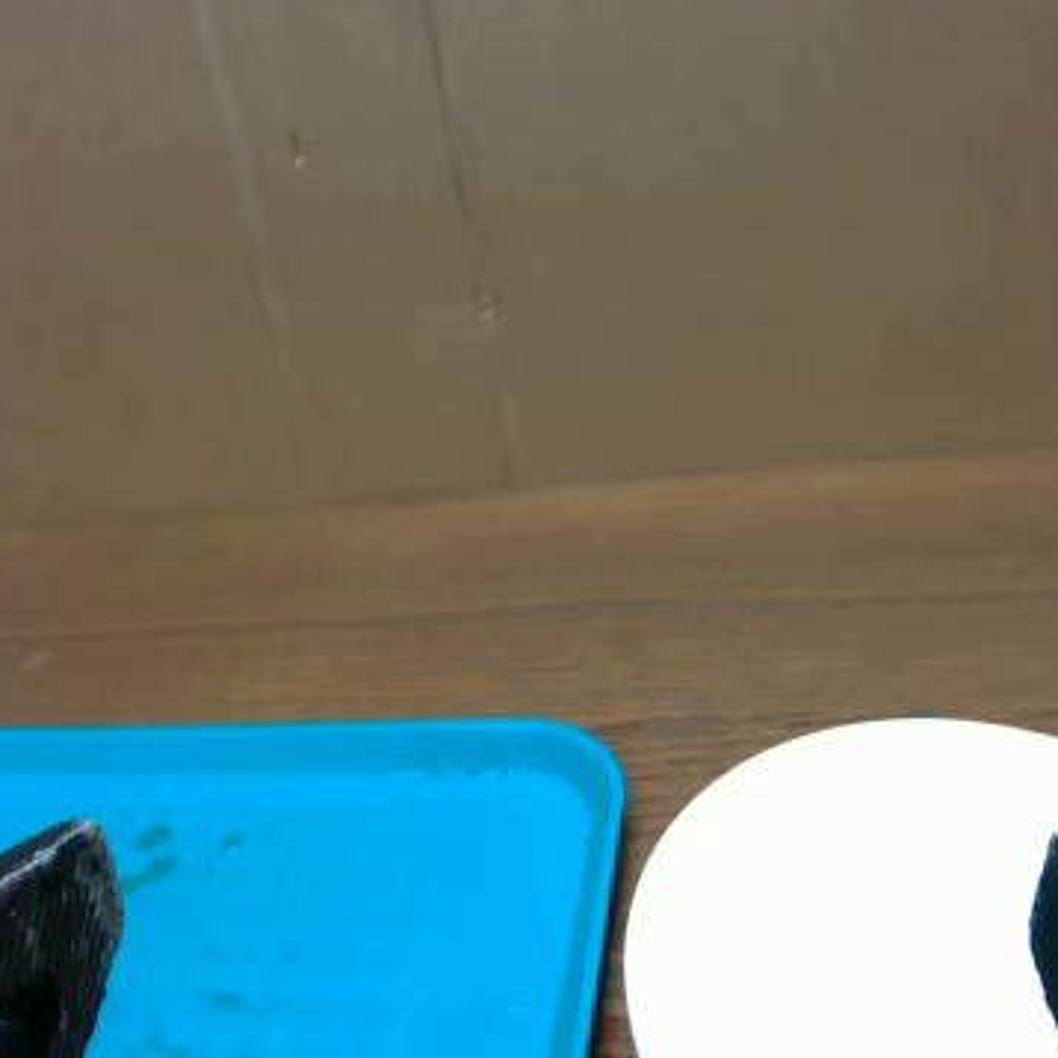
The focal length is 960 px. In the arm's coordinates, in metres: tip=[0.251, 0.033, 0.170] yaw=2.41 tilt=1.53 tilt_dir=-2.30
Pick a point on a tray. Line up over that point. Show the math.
Tray: at (311, 852)
Where the gripper would land: below the picture
Error right in the picture ≈ -0.125 m
Error up in the picture ≈ 0.195 m
Picture right, in the arm's axes = (cos(yaw), sin(yaw)) = (cos(2.41), sin(2.41)) = (-0.744, 0.668)
Picture up, in the arm's axes = (-sin(yaw), cos(yaw)) = (-0.668, -0.744)
Move = error right × picture right + error up × picture up = -0.125 × (-0.744, 0.668) + 0.195 × (-0.668, -0.744) = (-0.037, -0.229) m
Goal = tip + move = (0.251, 0.033) + (-0.037, -0.229) = (0.214, -0.196) m
Distance to move = √((-0.037)² + (-0.229)²) = 0.232 m
Lined up before the move (within 0.02 m)? 0.232 ≥ 0.02, so no
